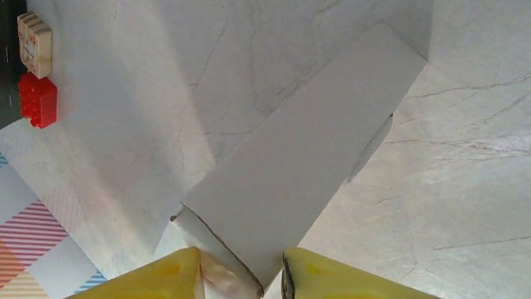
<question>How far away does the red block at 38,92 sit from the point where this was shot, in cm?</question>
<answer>Its depth is about 39.0 cm.</answer>
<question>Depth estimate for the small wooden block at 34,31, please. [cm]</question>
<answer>I'd estimate 33.9 cm.</answer>
